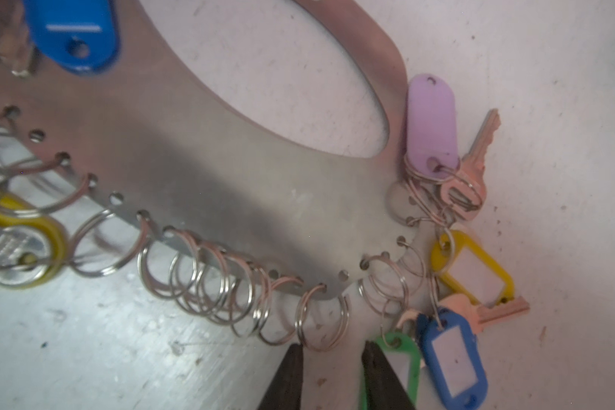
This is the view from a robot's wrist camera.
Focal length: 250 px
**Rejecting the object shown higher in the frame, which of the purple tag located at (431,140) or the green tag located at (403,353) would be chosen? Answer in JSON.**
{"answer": "the green tag"}

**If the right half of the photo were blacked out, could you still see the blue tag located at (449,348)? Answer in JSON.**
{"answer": "no"}

